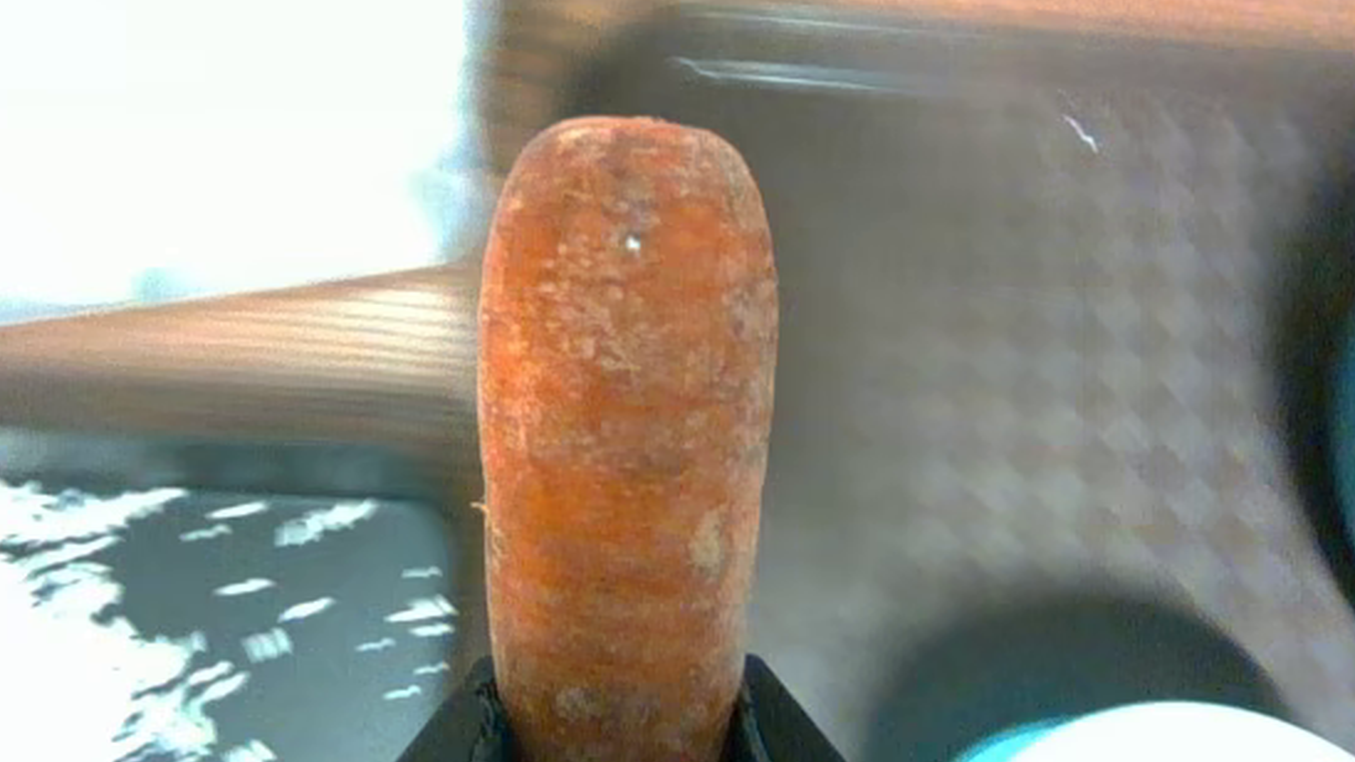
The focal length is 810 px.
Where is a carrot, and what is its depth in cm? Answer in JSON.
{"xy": [631, 278], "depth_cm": 6.3}
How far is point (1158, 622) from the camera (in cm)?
21.0
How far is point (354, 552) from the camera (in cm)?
21.5
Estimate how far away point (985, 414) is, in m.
0.222
